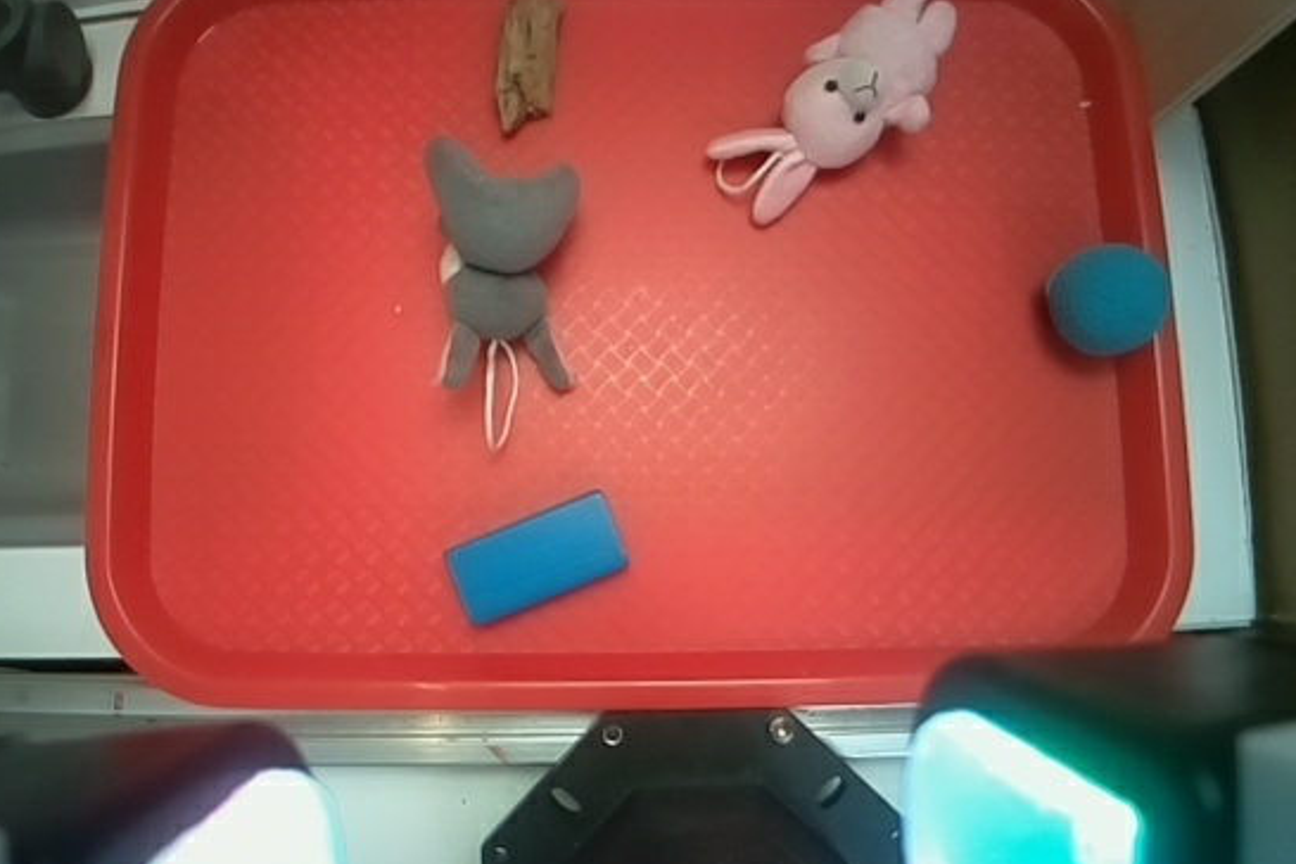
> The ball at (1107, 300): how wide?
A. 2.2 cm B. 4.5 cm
B. 4.5 cm
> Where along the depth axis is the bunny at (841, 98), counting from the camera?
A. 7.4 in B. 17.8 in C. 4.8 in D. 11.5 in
D. 11.5 in
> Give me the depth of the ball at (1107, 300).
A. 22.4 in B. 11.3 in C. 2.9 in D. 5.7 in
B. 11.3 in
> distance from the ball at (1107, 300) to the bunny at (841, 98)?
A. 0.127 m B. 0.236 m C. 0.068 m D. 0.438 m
A. 0.127 m
